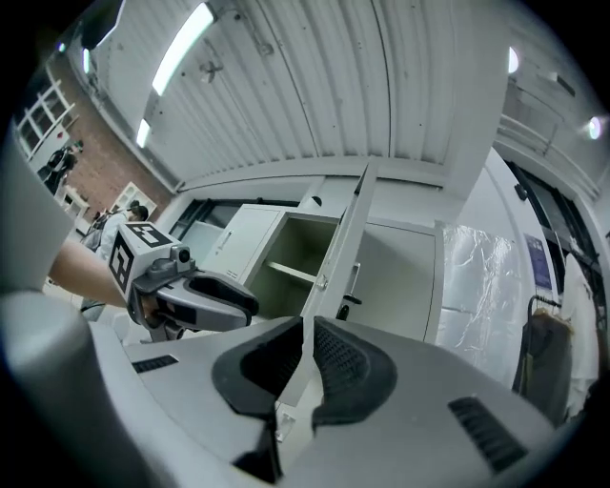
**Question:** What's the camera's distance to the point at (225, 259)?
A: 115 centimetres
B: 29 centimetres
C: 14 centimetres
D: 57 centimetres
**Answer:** D

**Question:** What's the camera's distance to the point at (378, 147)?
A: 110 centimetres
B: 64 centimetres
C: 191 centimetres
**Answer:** A

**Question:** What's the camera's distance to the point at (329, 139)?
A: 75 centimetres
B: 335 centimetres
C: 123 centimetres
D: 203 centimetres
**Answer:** C

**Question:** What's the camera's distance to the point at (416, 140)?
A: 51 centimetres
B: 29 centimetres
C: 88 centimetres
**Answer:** C

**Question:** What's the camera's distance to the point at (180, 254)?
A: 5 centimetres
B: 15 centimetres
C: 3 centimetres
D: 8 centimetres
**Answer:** B

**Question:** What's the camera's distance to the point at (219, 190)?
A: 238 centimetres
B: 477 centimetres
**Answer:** A

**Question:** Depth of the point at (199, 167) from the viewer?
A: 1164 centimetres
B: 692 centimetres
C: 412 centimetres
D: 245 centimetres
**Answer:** D

